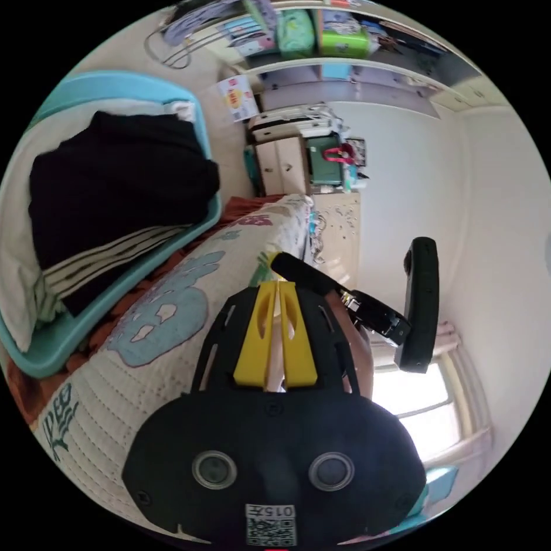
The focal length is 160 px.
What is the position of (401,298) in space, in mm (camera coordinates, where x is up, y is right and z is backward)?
(-505, 2900, -3104)

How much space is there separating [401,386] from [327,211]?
12.253 ft

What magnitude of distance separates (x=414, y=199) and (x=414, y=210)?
209 millimetres

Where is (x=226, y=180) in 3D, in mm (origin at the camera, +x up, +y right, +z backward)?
(925, -478, -1414)

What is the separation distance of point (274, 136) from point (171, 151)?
204.1 centimetres

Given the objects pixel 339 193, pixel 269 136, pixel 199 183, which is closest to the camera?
pixel 199 183

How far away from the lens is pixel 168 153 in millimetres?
264

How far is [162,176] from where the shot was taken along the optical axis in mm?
265

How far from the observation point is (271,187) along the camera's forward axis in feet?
6.330

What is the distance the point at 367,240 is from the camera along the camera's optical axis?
2755 mm

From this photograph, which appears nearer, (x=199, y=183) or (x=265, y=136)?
(x=199, y=183)

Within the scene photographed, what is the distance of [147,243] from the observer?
12.47 inches

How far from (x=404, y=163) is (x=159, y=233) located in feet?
11.313

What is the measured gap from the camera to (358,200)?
2.452m

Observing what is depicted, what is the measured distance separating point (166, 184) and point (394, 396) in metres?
4.052

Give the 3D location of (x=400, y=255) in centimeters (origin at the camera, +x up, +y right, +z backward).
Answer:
(40.5, 248.6, -271.0)

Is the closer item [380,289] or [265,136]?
[265,136]

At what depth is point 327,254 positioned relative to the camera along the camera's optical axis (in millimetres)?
2951

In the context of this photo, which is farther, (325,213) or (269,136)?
(325,213)

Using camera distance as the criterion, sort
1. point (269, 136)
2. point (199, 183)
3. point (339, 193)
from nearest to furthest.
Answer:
1. point (199, 183)
2. point (269, 136)
3. point (339, 193)

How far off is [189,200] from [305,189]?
181.2 centimetres

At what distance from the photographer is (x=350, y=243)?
9.338ft

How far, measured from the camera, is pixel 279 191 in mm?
1936
